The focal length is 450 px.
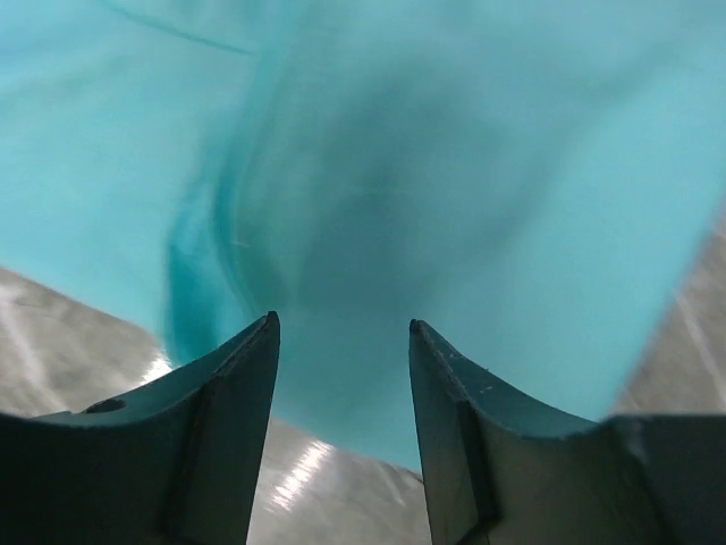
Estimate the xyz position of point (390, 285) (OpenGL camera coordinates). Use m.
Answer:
(0.012, -0.004, -0.180)

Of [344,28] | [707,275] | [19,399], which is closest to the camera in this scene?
[344,28]

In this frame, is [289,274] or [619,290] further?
[619,290]

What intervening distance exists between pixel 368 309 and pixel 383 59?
0.10m

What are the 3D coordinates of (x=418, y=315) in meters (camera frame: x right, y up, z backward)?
(0.024, -0.017, -0.188)

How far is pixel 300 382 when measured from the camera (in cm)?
18.6

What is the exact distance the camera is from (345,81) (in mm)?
160

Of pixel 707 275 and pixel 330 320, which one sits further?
pixel 707 275

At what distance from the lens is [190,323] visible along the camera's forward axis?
17.5 cm

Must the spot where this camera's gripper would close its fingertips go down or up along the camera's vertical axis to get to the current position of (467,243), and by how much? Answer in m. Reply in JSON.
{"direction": "up", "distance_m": 0.031}

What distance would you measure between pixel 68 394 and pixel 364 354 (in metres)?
0.12

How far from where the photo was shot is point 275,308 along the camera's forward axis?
0.582 ft

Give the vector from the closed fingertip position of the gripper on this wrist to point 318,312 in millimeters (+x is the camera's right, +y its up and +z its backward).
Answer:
(-12, 3, -30)

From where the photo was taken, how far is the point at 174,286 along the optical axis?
0.571 ft

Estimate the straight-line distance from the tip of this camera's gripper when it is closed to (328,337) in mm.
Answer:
35

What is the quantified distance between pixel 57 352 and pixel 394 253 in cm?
14.3

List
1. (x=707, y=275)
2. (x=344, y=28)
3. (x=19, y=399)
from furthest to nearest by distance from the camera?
(x=707, y=275) > (x=19, y=399) > (x=344, y=28)

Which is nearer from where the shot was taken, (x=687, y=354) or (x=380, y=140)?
(x=380, y=140)

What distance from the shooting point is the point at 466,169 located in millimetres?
173

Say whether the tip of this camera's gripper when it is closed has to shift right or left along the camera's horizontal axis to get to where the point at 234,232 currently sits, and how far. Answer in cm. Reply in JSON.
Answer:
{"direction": "left", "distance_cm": 4.3}

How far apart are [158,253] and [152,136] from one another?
45 millimetres

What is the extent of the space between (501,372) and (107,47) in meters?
0.21

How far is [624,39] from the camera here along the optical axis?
17.7 cm

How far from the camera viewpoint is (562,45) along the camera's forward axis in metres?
0.17

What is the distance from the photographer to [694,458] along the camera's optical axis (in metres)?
0.03

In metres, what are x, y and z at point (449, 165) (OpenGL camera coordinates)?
(0.034, 0.042, -0.171)

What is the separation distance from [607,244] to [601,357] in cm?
5.1
